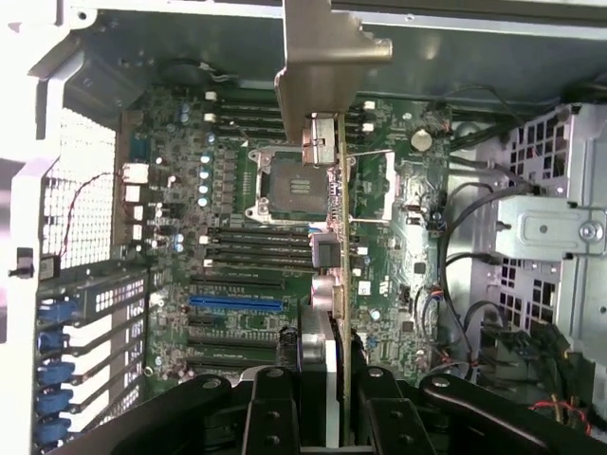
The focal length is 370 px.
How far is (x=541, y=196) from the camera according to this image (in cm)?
28.1

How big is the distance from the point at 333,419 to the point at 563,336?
0.809ft

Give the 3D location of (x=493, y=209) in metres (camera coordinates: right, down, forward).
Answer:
(0.148, -0.017, 0.288)

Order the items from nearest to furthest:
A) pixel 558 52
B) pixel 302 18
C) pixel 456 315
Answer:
1. pixel 302 18
2. pixel 558 52
3. pixel 456 315

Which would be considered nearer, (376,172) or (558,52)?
(558,52)

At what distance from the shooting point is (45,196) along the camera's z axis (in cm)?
23.8

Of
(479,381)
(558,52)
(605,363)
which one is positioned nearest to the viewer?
(558,52)

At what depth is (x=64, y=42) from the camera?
21.6cm

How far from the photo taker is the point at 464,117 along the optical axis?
0.368m

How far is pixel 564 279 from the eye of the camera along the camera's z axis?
11.18 inches

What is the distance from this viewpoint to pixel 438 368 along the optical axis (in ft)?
1.167

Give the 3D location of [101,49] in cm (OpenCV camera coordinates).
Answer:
(-13.3, -12.0, 24.3)

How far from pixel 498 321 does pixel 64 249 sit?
37.7 cm

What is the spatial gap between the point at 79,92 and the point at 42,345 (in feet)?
0.555

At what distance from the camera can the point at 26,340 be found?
0.704ft

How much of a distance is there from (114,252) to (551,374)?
0.373 metres

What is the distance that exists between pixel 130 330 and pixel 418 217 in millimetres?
286

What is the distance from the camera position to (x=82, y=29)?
0.705 ft

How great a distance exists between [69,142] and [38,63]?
5.7 cm

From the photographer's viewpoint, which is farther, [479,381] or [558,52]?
[479,381]

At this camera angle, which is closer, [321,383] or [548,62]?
[321,383]

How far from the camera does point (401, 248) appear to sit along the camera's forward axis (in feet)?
1.184

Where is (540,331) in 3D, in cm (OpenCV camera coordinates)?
(18.5, 7.8, 28.8)
